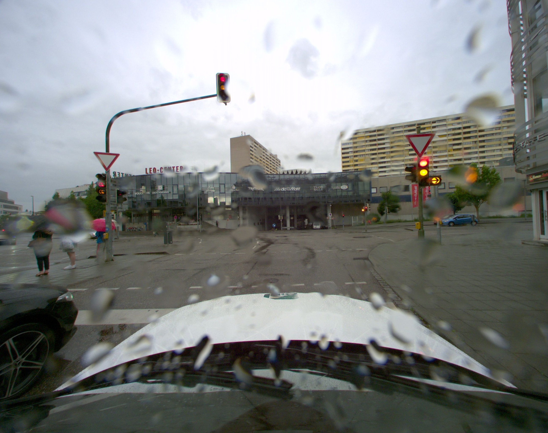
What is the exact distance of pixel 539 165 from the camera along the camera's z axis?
8.57 meters

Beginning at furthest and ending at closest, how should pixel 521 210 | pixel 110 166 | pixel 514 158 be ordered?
1. pixel 521 210
2. pixel 514 158
3. pixel 110 166

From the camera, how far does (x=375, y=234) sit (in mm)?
17450

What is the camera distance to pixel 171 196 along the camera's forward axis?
1659 inches

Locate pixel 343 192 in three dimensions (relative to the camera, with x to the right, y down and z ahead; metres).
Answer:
(15.10, -5.12, 46.89)

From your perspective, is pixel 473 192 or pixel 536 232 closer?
pixel 536 232

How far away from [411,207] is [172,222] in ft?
184

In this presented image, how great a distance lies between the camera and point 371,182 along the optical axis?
4535 cm

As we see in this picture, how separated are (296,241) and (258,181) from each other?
33621 millimetres

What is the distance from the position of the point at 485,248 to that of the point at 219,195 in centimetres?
4105

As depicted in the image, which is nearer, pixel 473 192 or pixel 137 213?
pixel 473 192

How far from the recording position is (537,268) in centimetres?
507

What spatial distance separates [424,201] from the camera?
141ft

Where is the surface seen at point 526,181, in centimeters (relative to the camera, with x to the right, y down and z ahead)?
(1109, -149, 916)

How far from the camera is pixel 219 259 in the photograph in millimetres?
7883

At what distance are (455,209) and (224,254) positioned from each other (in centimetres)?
5216

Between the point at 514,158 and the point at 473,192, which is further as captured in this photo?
the point at 473,192

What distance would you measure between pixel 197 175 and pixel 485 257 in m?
44.0

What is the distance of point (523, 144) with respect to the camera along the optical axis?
29.2ft

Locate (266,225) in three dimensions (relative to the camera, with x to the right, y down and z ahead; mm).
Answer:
(-3415, 2916, 60091)

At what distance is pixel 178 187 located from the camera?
42.3 m

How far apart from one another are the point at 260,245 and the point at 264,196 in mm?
34399

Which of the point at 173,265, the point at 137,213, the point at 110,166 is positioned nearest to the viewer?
the point at 173,265
